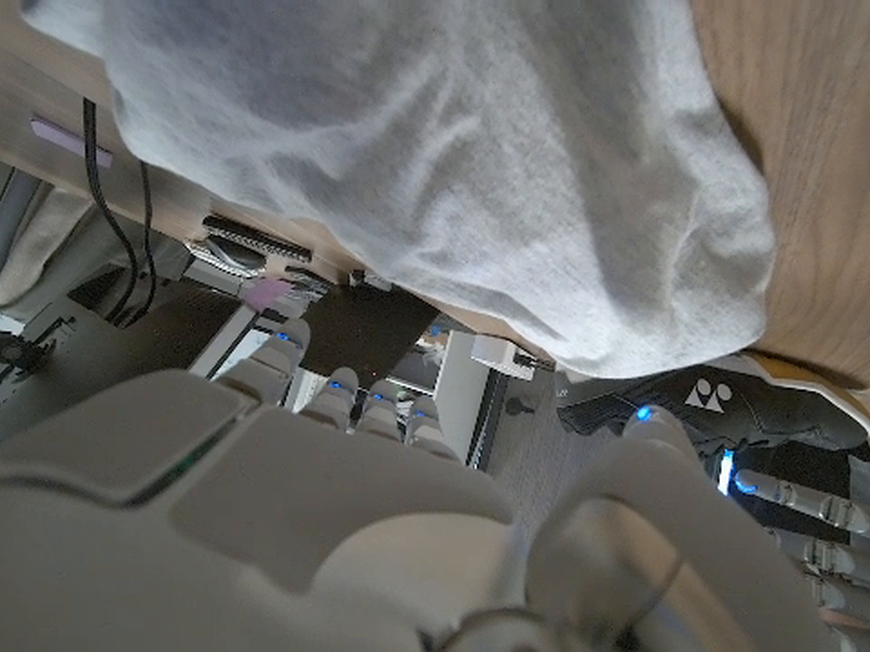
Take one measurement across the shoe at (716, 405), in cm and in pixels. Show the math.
Actual size ≈ 26.6 cm
Edges: (558, 414), (853, 398)
Apparent size = sqrt((853 - 558)^2 + (414 - 398)^2) = 295 px
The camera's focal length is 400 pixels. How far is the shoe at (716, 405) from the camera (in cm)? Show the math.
Depth = focal length * actual size / apparent size = 400 * 26.6 / 295 = 36.1 cm
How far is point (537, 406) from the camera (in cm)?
202.1
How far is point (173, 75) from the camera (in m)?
0.10
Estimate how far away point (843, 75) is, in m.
0.12
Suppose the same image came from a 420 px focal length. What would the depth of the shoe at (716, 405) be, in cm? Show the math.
Depth = focal length * actual size / apparent size = 420 * 26.6 / 295 = 37.9 cm
